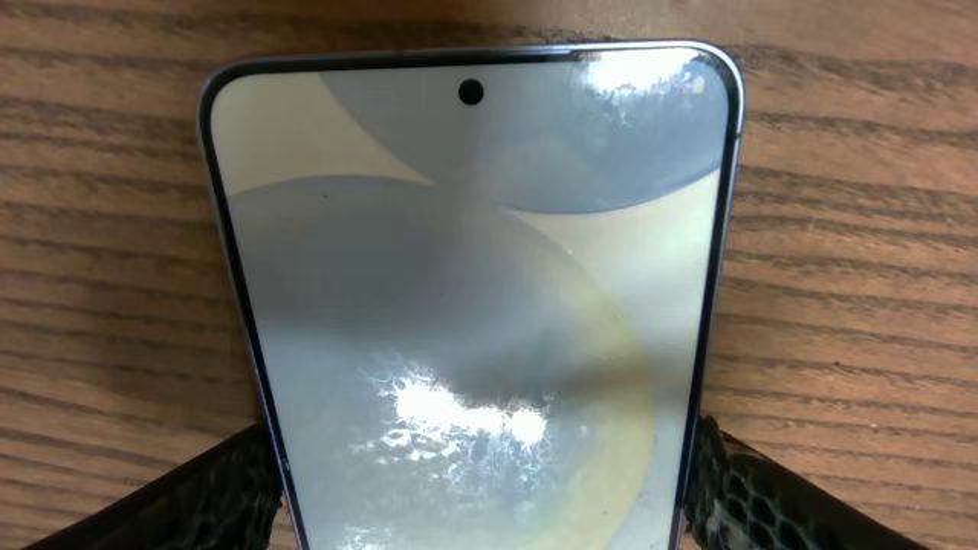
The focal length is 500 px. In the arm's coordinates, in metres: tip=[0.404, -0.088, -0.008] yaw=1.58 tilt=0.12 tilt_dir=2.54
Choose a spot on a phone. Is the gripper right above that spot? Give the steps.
Phone: at (474, 193)
Where the gripper would land: (485, 451)
Error right in the picture ≈ -0.003 m
Error up in the picture ≈ 0.050 m
Picture right, in the arm's axes = (cos(yaw), sin(yaw)) = (cos(1.58), sin(1.58)) = (-0.009, 1.000)
Picture up, in the arm's axes = (-sin(yaw), cos(yaw)) = (-1.000, -0.009)
Move = error right · picture right + error up · picture up = -0.003 · (-0.009, 1.000) + 0.050 · (-1.000, -0.009) = (-0.050, -0.003) m
Target = tip + move = (0.404, -0.088) + (-0.050, -0.003) = (0.354, -0.091) m
Length of the move = √((-0.050)² + (-0.003)²) = 0.050 m
Lined up (within 0.02 m)? 0.050 ≥ 0.02, so no
